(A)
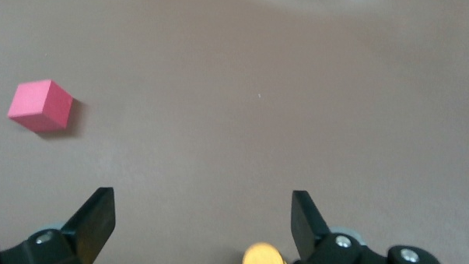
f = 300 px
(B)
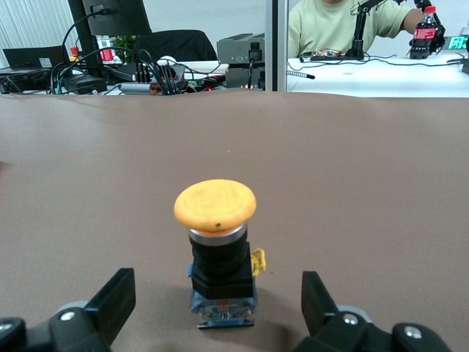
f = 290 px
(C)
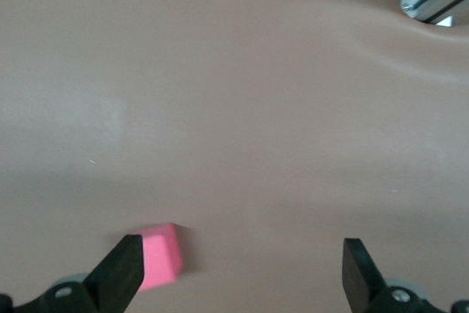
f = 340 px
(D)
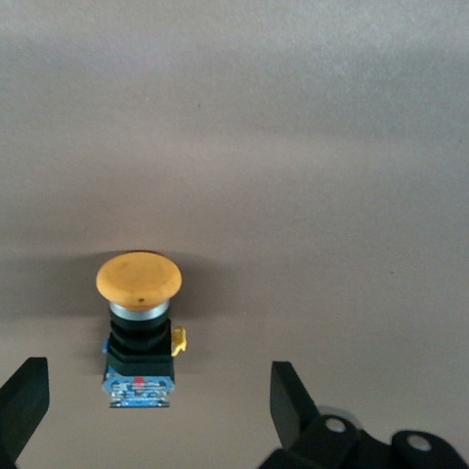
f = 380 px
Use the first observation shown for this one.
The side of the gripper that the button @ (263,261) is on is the right.
